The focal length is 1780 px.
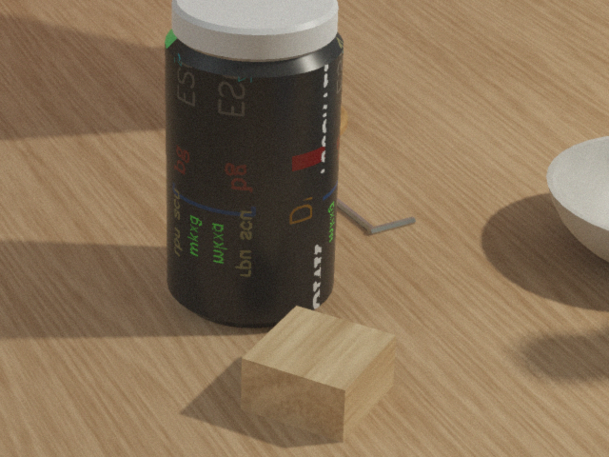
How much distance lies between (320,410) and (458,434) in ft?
0.196

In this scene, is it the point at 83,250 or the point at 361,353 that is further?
the point at 83,250

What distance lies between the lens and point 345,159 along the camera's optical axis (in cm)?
97.5

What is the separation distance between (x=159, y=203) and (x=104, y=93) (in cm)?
14.2

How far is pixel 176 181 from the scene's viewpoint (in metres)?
0.796

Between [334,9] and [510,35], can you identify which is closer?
[334,9]

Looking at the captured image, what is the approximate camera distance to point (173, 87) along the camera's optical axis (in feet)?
2.547

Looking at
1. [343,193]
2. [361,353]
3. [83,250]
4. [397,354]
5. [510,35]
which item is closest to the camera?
[361,353]

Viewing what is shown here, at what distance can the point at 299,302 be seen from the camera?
81.3 cm

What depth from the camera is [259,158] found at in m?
0.770

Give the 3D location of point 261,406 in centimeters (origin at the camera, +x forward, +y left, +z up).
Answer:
(75.4, 1.8, -7.5)

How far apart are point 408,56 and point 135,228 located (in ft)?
0.903

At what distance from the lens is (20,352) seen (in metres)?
0.794

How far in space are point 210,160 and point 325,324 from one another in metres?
0.087

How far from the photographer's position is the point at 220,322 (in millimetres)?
815

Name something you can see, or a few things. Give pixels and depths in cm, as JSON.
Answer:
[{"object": "hex key", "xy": [368, 226], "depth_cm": 90.1}]

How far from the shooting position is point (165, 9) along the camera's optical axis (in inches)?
45.72

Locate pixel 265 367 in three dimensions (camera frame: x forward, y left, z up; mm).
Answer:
(744, 16, -58)
